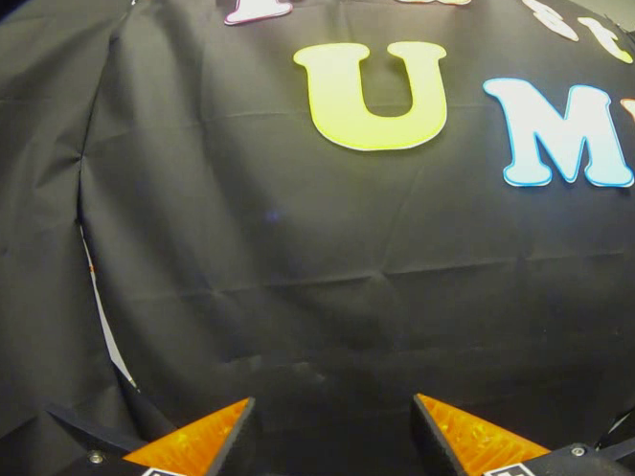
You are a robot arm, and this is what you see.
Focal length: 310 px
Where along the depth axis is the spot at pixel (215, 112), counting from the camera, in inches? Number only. 22
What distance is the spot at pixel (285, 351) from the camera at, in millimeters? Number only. 575
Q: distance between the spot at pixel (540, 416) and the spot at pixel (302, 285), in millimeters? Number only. 747
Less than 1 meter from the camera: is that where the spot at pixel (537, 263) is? Yes
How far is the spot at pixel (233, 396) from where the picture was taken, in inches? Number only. 22
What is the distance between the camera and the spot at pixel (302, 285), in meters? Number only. 0.57
